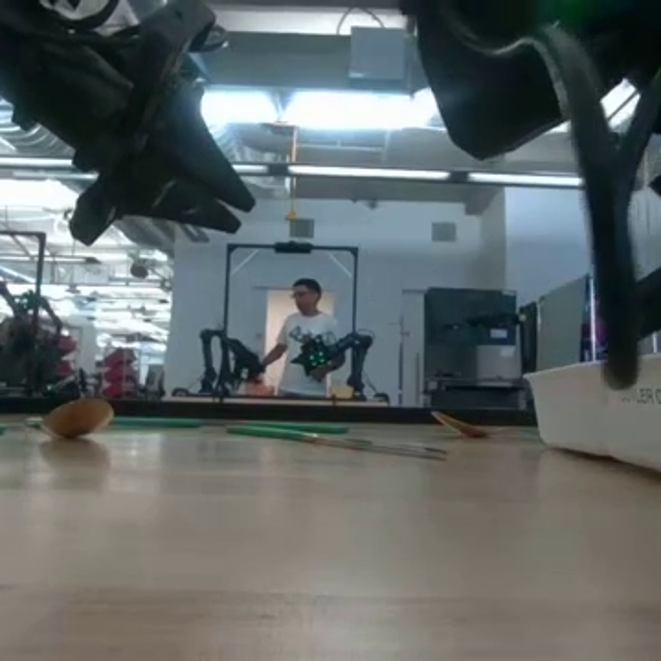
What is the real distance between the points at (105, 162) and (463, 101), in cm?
26.5
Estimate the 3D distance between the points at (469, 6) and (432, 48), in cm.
2.2
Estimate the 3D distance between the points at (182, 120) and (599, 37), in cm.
25.3
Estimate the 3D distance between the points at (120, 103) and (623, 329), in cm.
29.6
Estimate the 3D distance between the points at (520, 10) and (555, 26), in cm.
1.2
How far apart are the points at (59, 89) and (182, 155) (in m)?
0.076
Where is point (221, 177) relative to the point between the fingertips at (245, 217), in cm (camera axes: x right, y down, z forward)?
-1.1, -2.1, -2.4
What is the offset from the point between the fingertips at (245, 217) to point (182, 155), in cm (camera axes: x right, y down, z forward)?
-3.0, -2.9, -4.4
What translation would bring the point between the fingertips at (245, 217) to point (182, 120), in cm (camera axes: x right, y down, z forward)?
-3.3, -5.3, -3.2
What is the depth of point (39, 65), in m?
0.333
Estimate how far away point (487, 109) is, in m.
0.201
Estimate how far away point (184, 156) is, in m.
0.354
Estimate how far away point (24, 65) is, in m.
0.330
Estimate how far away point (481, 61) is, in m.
0.196
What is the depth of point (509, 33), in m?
0.182
